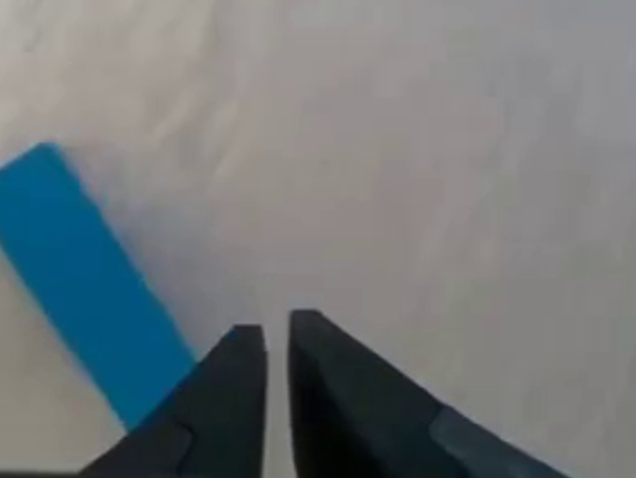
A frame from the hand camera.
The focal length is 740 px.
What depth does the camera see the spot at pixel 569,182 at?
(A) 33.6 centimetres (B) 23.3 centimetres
B
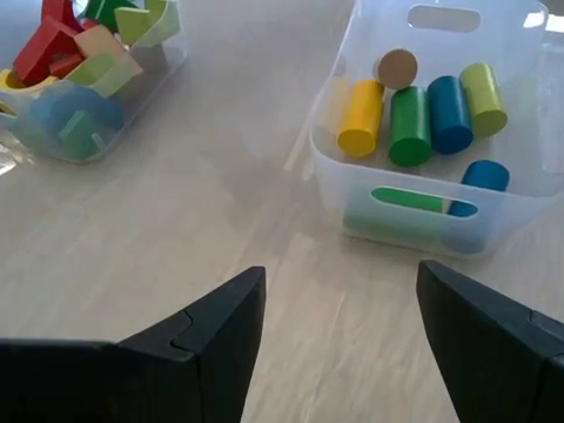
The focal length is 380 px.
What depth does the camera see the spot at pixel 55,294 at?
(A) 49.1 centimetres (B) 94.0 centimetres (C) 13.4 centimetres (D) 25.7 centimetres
D
